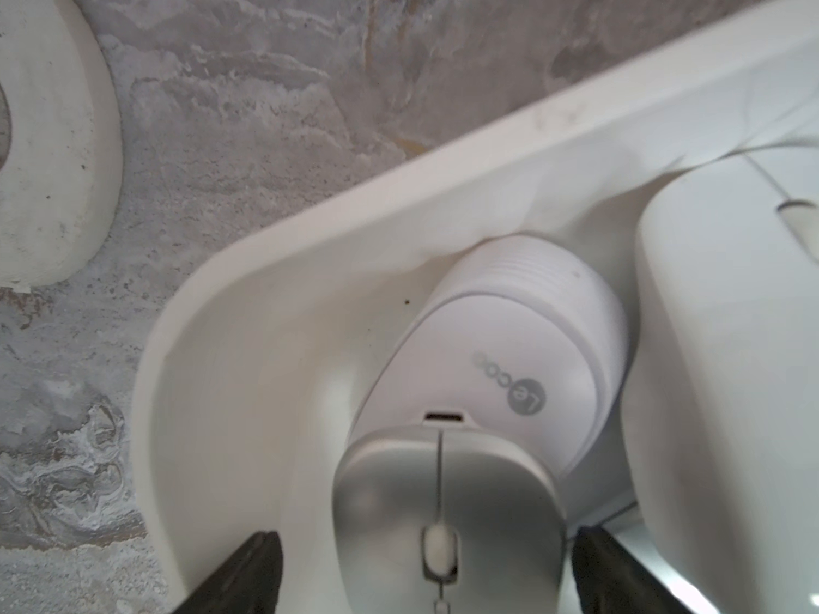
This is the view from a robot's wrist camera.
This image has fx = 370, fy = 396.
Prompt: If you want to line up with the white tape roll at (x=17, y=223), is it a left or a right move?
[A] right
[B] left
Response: [B] left

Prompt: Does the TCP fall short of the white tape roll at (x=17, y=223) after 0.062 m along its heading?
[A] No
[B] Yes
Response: [B] Yes

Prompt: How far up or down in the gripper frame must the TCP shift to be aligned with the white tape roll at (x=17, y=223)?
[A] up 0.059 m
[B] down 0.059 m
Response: [A] up 0.059 m

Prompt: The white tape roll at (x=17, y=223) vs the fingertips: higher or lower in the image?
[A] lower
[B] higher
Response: [B] higher

